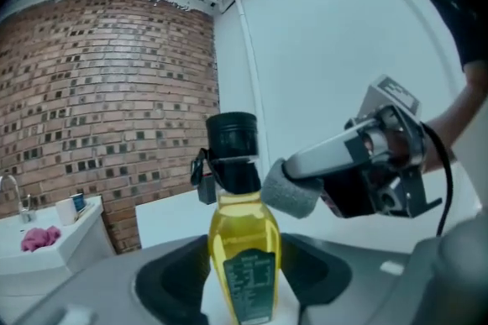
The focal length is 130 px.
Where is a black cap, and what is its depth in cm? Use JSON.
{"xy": [231, 130], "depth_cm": 7.0}
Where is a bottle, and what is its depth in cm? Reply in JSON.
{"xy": [244, 239], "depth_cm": 7.3}
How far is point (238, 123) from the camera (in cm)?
7.0
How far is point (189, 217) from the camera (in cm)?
39.6
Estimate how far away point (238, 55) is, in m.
0.695
